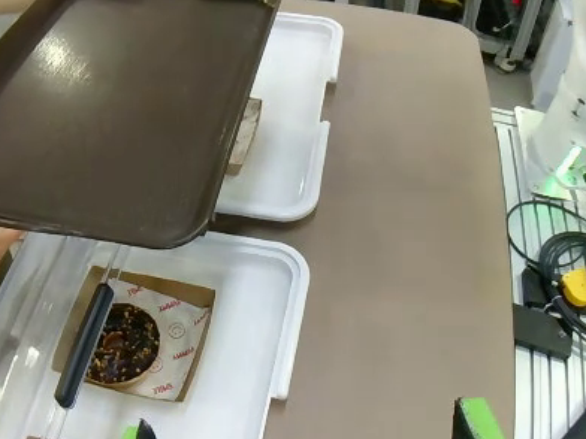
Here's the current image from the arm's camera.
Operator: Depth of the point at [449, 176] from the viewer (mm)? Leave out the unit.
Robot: 730
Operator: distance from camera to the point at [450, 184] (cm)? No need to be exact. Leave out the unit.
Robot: 72
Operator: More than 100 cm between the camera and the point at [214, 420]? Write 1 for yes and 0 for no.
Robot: 0
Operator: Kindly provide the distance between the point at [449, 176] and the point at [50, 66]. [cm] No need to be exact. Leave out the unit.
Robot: 53
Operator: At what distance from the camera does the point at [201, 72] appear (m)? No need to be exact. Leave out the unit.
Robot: 0.53
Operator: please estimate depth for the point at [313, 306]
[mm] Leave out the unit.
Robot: 595
